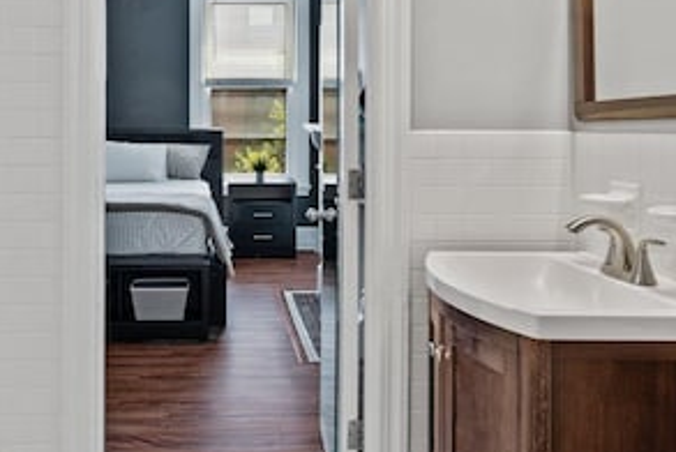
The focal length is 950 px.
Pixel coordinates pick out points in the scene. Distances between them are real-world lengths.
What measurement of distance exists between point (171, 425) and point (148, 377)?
68cm

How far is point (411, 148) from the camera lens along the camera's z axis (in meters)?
2.71

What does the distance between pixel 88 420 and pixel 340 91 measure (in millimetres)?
1305

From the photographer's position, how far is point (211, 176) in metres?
7.63

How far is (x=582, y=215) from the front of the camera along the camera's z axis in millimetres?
2720

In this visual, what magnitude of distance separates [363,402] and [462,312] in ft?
2.44

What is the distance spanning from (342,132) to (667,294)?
1.15 meters

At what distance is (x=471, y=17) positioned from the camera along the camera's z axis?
270 centimetres

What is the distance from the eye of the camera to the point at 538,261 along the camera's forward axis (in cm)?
263

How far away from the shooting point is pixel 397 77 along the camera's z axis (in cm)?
266

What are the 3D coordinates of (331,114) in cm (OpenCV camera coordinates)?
(-3, -41, 349)

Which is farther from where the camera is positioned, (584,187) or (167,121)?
(167,121)

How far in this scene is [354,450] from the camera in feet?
9.36

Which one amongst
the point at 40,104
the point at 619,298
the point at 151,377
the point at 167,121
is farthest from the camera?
the point at 167,121

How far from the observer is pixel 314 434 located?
3.84 m

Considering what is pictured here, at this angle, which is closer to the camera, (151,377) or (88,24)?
(88,24)

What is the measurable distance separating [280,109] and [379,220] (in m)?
5.47

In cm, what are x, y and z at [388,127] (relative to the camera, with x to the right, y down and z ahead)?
(14, -28, 268)

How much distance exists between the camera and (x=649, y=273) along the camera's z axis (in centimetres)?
226

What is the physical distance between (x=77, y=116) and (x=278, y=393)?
210 centimetres

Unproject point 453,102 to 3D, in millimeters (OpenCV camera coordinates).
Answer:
(322, -352, 2725)

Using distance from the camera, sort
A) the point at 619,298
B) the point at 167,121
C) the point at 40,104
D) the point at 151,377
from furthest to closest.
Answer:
the point at 167,121 → the point at 151,377 → the point at 40,104 → the point at 619,298

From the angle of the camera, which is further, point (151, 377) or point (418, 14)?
point (151, 377)
